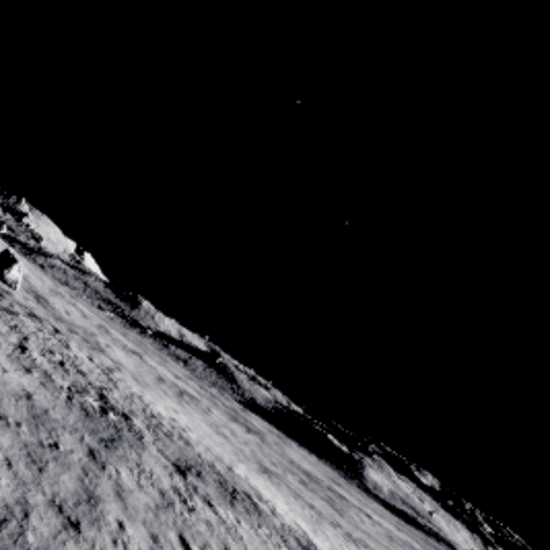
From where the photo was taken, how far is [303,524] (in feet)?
100

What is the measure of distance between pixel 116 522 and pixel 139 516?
4.42 feet

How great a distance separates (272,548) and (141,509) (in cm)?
691

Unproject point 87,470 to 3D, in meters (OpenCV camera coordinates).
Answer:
(-4.48, 4.72, 14.90)

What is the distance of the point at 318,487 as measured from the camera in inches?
2838

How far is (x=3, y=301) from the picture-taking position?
29.1 m

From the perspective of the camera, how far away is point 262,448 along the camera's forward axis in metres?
73.1

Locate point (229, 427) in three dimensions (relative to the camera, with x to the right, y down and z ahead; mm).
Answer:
(-4990, 16558, 68303)

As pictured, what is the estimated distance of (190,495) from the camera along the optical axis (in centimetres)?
1909

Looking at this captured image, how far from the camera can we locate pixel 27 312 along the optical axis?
3293 centimetres

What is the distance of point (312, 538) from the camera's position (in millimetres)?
27677

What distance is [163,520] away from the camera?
15395 mm

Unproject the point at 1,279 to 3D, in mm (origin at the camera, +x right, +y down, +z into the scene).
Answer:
(-18842, 518, 43926)

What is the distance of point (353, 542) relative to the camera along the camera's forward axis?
38303 millimetres

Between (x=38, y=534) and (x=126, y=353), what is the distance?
2323 inches

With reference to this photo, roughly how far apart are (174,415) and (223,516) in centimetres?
1630
